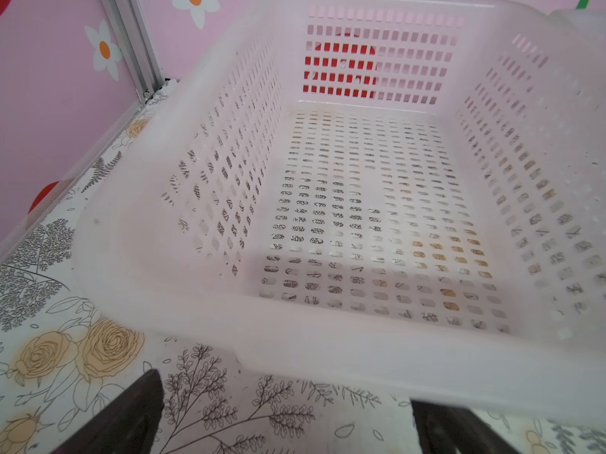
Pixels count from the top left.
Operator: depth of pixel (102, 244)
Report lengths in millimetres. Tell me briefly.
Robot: 75 mm, roughly.
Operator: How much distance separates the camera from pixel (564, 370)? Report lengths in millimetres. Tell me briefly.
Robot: It's 64 mm away.
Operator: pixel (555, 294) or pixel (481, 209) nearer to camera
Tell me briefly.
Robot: Pixel (555, 294), I think.
